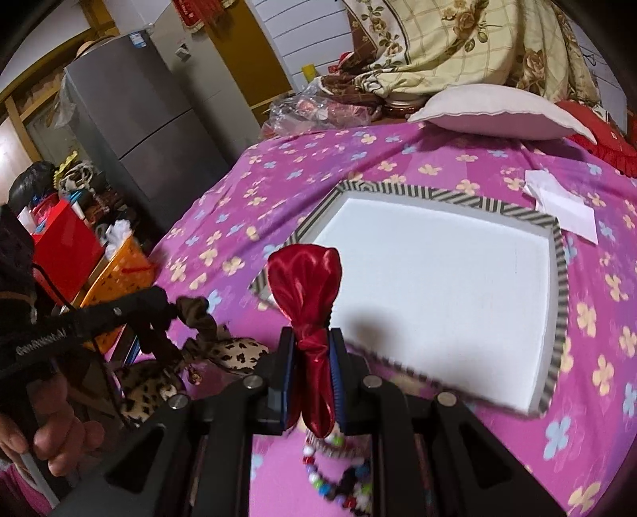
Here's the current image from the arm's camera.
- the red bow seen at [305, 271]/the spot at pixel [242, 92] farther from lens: spot at pixel [242, 92]
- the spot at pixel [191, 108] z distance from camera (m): 1.052
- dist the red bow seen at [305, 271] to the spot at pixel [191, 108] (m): 1.487
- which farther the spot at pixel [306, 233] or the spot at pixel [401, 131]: spot at pixel [401, 131]
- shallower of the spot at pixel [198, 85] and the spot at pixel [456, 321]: spot at pixel [456, 321]
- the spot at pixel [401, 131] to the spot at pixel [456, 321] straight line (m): 0.505
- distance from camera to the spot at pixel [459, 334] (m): 0.189
